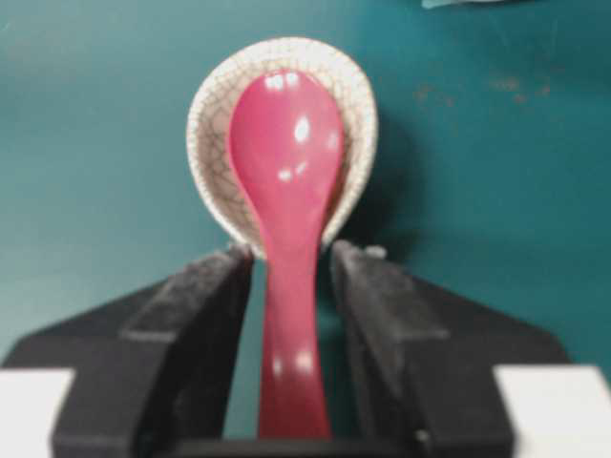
the spot at pixel (241, 158) range from camera: 8 inches
depth of the spoon seen at (287, 144): 8 inches
the spot at pixel (290, 311) → the spot at pixel (493, 173) length: 4 inches
the spot at pixel (452, 110) → the spoon seen at (287, 144) length: 3 inches
